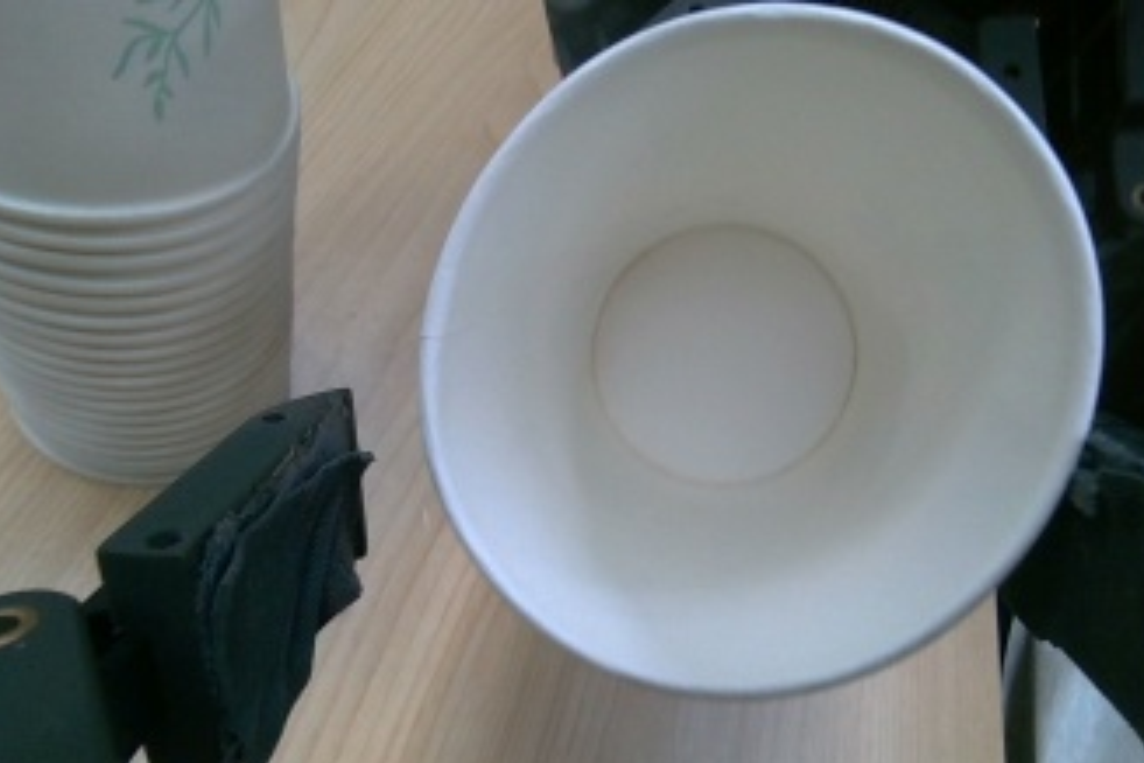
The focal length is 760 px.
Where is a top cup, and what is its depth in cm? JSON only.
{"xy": [82, 103], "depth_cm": 11.5}
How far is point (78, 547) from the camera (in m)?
0.192
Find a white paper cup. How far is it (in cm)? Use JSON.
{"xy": [760, 348], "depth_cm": 10.3}
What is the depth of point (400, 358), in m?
0.253
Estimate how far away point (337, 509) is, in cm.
9.2
